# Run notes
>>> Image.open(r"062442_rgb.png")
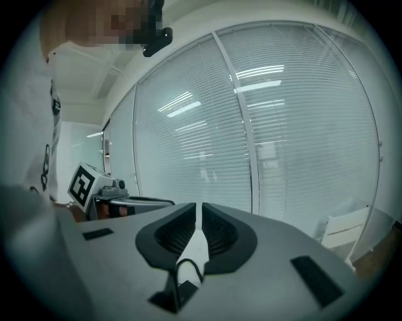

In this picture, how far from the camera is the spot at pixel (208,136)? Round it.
56 cm
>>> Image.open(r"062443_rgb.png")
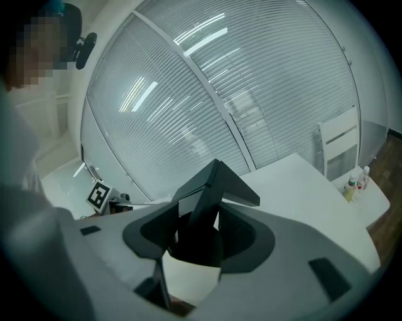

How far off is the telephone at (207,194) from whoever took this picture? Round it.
9 cm
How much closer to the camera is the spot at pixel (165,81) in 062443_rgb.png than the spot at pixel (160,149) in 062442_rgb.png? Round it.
30 cm
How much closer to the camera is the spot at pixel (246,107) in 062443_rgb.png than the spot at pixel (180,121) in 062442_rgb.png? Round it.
23 cm
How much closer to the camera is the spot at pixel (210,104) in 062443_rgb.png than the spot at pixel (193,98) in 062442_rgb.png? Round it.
14 cm
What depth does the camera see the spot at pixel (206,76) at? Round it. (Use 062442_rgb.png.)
54 cm
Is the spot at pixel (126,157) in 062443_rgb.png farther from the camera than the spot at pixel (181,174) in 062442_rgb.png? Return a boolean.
true
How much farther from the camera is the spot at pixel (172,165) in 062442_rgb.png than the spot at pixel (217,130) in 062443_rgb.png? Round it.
18 cm
